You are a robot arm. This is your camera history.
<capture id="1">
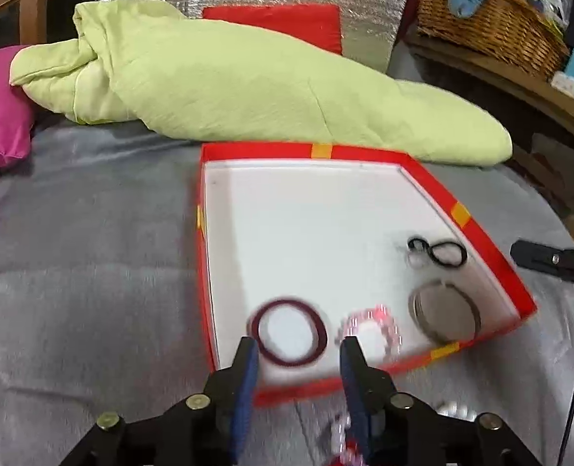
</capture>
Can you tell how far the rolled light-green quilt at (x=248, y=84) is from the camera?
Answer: 34.5 cm.
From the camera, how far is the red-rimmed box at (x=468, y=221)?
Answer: 28.0 cm.
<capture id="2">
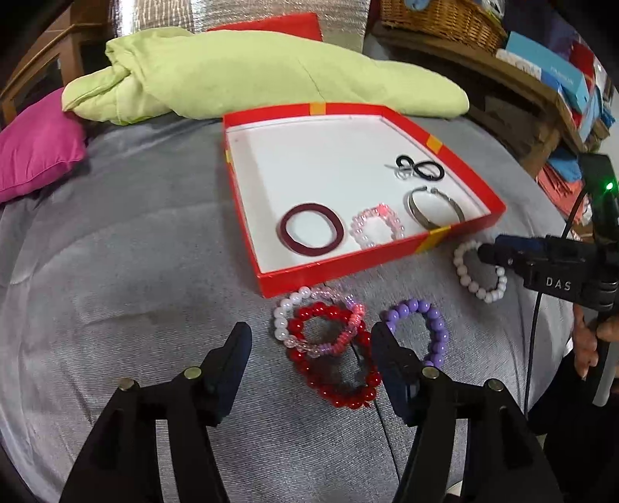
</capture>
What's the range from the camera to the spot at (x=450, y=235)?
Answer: 17.6 cm.
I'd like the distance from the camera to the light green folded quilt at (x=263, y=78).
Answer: 28.4 cm.
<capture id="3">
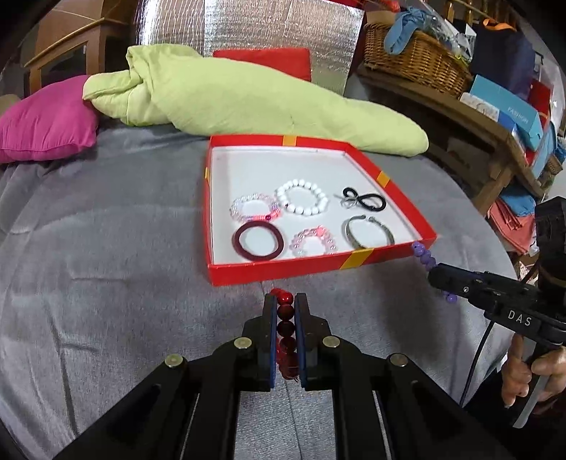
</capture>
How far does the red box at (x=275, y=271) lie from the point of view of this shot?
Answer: 18.4 cm.
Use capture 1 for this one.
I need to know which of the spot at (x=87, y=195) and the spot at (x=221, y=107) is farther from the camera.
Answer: The spot at (x=221, y=107).
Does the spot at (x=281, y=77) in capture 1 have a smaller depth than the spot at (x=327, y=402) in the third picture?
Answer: Nope.
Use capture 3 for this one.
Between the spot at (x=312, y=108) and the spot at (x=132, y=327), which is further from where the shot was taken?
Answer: The spot at (x=312, y=108).
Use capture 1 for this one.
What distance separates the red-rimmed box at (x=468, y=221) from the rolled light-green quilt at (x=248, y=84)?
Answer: 30.4 cm.
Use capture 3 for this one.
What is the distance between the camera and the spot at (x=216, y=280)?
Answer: 17.4 cm.
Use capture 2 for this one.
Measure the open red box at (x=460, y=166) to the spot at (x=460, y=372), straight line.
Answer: 24.1 cm.
